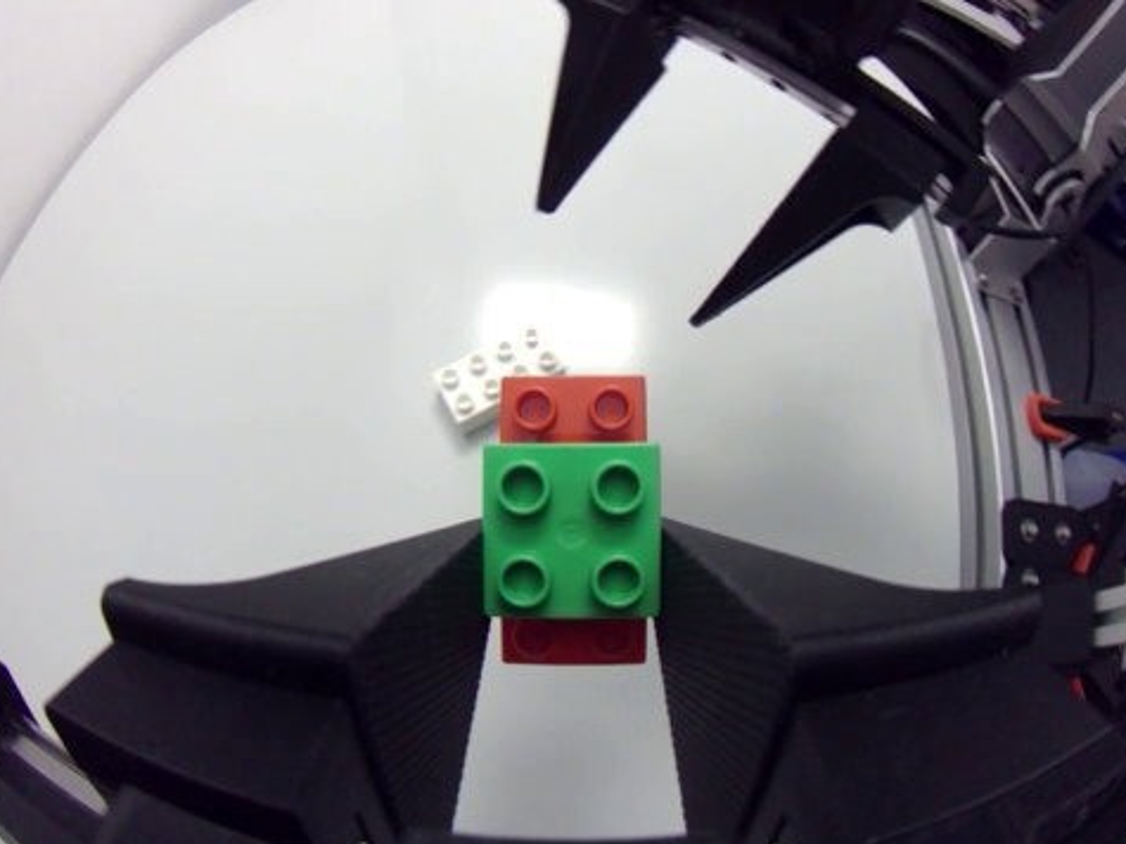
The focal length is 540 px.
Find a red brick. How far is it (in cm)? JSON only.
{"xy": [574, 411], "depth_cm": 11.8}
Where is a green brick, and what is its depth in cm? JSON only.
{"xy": [572, 527], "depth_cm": 9.6}
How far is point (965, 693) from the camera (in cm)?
3.3
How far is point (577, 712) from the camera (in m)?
0.223
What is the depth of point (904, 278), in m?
0.346
